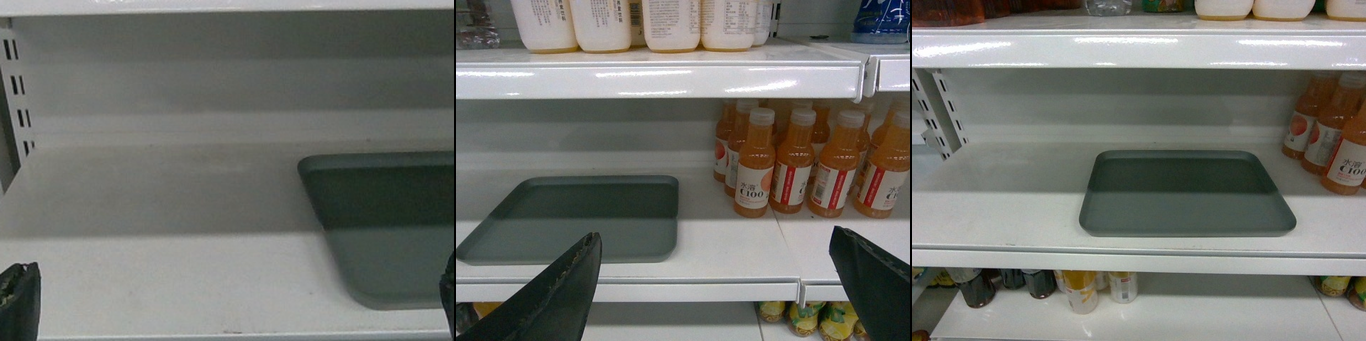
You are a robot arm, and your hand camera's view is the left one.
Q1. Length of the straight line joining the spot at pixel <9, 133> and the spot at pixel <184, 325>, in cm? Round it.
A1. 42 centimeters

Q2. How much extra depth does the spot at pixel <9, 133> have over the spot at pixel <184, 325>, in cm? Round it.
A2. 27 centimeters

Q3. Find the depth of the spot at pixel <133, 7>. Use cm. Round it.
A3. 25 centimeters

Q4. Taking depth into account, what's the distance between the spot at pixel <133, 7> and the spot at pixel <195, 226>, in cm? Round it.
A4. 32 centimeters

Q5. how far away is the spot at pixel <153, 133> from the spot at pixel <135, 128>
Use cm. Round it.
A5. 3 centimeters

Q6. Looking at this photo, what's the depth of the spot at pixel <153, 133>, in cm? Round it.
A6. 69 centimeters

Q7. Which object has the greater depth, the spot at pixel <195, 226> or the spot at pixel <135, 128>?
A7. The spot at pixel <135, 128>

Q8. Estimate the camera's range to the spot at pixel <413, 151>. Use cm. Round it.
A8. 66 centimeters

